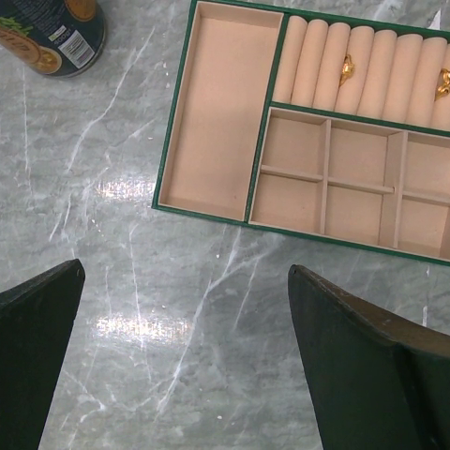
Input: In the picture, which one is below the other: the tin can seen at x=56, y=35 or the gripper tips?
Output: The gripper tips.
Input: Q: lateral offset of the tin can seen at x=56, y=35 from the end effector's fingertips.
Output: Left: 87 mm.
